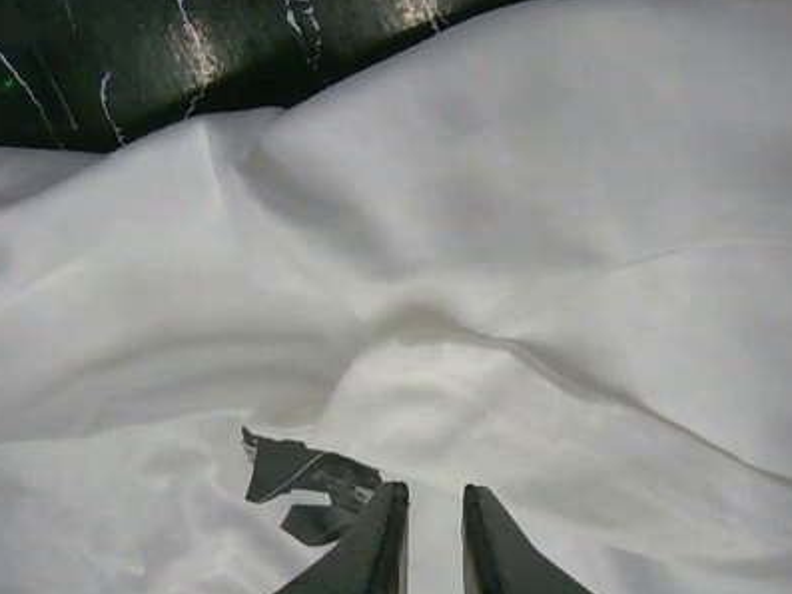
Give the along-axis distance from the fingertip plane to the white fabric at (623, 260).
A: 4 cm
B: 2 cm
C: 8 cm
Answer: C
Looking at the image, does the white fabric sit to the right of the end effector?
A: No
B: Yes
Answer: B
